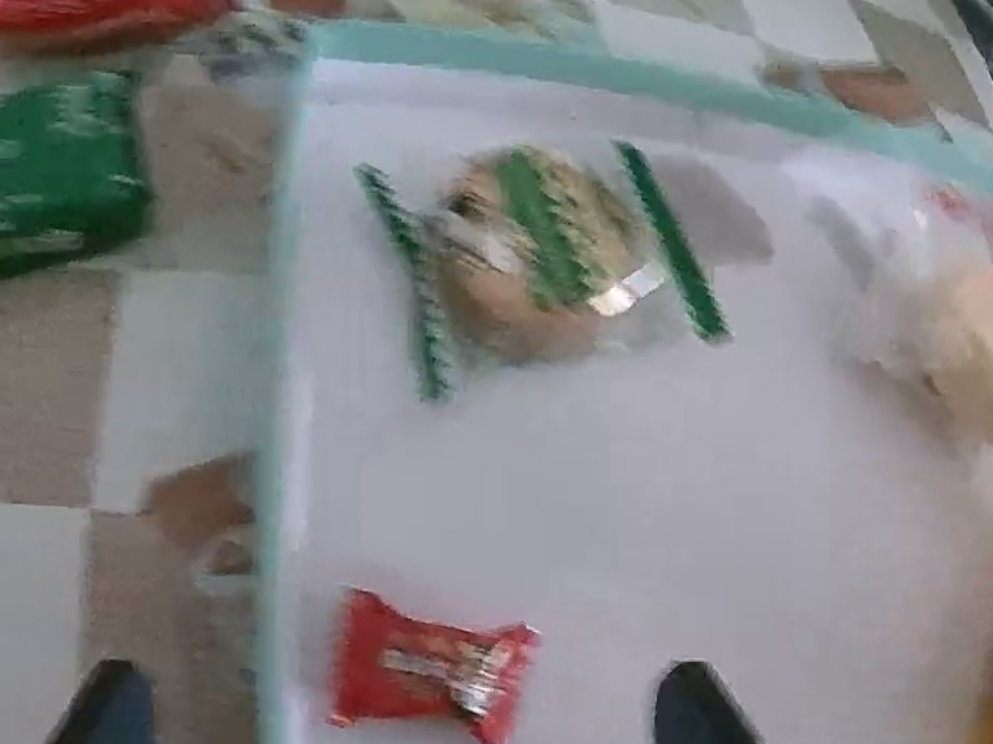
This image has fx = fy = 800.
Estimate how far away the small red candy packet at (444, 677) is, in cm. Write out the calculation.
True size: about 4.2 cm
Edge pixels: (332, 653), (521, 695)
Size in pixels = sqrt((521 - 332)^2 + (695 - 653)^2) = 194 px
Depth = focal length * true size / size in pixels = 800 * 4.2 / 194 = 17.3 cm
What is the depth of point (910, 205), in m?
0.234
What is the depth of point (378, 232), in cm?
19.7
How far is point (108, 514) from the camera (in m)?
0.175
